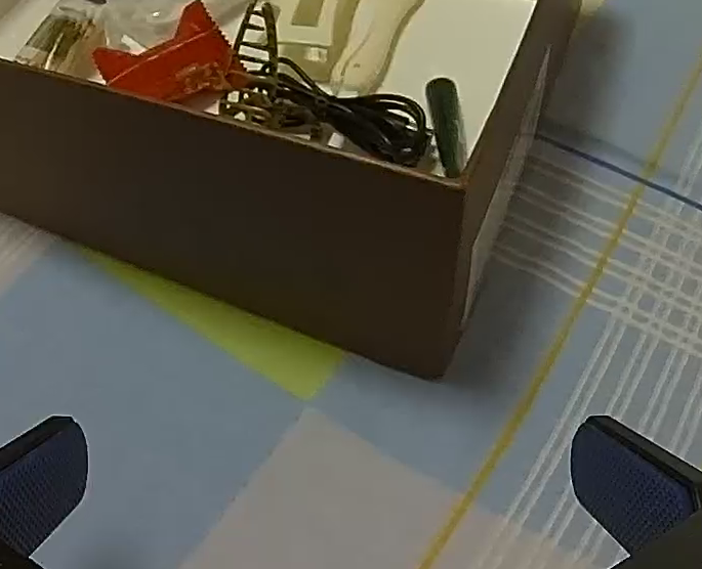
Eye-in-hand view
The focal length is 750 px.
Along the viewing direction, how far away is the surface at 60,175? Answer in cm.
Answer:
~28.9cm
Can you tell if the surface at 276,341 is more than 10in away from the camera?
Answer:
yes
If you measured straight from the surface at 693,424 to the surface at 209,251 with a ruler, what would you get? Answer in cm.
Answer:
~20.0cm
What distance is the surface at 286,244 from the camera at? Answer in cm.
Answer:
~25.6cm
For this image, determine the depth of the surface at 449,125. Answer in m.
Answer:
~0.351m
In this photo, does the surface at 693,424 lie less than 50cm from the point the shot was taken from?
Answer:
yes
